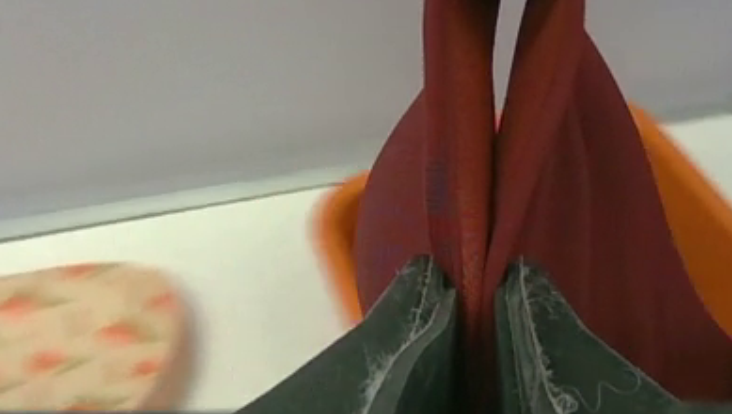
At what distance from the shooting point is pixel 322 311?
26.61 inches

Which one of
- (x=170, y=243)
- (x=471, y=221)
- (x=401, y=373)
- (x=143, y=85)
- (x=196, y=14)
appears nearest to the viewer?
(x=401, y=373)

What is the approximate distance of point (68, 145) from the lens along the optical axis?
0.725 m

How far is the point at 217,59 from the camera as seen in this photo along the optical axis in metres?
0.667

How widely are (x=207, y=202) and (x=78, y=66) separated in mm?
169

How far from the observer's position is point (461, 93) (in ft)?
0.429

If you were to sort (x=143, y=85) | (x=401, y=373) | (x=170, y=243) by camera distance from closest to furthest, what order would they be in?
(x=401, y=373) → (x=143, y=85) → (x=170, y=243)

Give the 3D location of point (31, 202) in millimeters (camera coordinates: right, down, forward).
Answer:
(-293, -5, 774)

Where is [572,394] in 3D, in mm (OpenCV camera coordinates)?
(21, 19, 80)

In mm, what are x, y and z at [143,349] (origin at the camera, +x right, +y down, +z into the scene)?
(-161, 105, 640)

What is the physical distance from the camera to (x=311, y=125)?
0.740m

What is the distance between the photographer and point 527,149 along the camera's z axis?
0.129 meters

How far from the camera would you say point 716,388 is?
192 mm

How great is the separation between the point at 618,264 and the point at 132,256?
622mm

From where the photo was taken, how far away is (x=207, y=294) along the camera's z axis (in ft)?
2.298

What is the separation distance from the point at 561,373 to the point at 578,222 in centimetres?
7.1

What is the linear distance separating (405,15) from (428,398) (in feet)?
1.931

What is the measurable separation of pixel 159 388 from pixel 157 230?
169mm

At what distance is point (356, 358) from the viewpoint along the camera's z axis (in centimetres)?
9.4

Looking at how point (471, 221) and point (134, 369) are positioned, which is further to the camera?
point (134, 369)

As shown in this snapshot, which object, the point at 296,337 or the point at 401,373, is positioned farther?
the point at 296,337

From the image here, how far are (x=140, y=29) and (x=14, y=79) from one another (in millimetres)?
108
